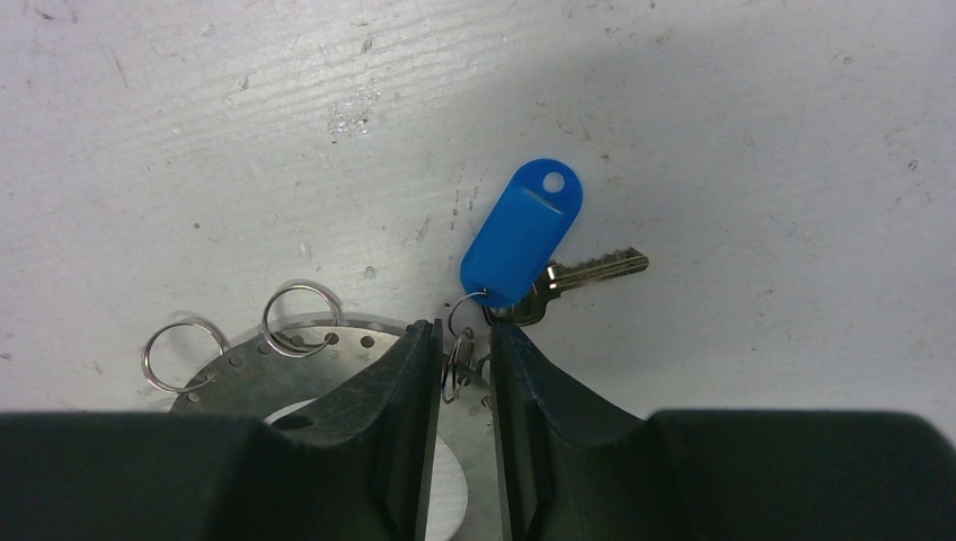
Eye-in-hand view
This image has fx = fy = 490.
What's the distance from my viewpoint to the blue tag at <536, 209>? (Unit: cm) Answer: 13.8 centimeters
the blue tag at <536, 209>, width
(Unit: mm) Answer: 21 millimeters
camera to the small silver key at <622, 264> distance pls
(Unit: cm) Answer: 14.9 centimeters
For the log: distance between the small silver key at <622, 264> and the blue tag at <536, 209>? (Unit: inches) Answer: 1.3 inches
